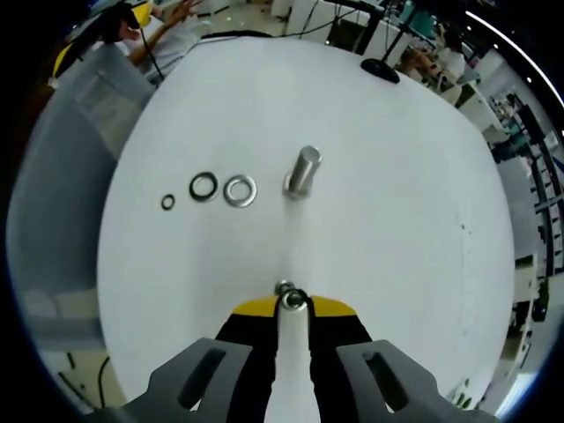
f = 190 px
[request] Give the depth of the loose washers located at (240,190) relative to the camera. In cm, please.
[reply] ~19.1 cm
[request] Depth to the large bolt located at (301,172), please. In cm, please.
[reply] ~15.2 cm
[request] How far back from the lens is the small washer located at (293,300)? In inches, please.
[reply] ~4.6 in
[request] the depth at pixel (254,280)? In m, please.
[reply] ~0.169 m
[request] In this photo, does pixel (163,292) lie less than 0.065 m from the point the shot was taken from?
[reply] no
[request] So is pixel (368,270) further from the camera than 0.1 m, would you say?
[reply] yes
